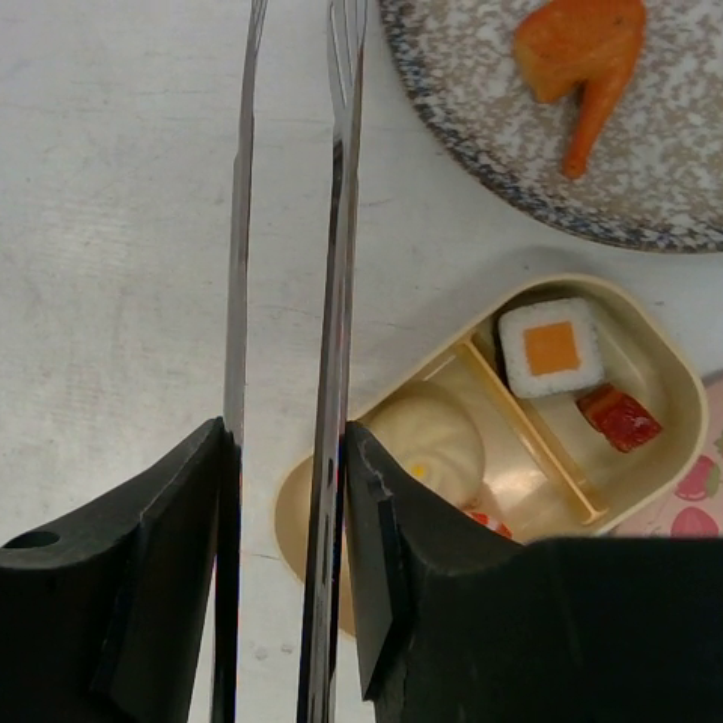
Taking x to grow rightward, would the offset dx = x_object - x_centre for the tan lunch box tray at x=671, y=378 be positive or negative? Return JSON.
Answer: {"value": "positive"}
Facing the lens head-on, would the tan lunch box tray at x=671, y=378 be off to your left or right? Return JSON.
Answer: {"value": "left"}
